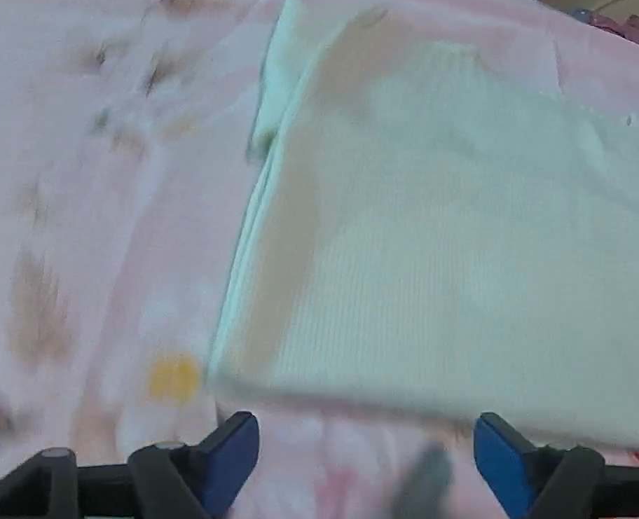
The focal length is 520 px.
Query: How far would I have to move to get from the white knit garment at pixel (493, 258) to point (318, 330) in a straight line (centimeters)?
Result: around 9.6 centimetres
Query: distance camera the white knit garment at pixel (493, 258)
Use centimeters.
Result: around 23.1 centimetres
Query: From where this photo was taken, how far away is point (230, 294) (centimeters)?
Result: around 18.7 centimetres
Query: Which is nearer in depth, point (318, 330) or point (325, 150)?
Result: point (318, 330)
